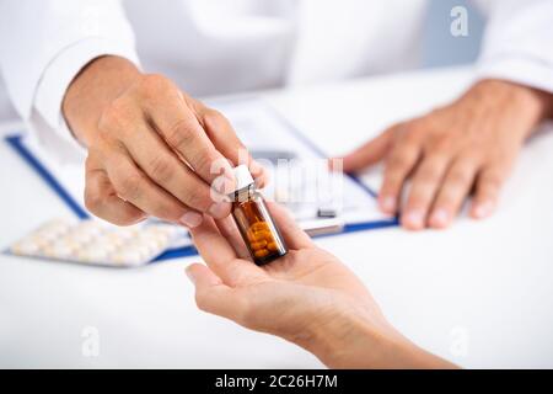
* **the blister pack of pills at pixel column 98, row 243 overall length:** 11.4 centimetres
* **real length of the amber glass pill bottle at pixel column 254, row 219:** 6.0 centimetres
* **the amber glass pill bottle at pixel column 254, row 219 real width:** 2.0 centimetres
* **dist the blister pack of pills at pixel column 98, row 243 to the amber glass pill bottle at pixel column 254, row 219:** 11.6 centimetres
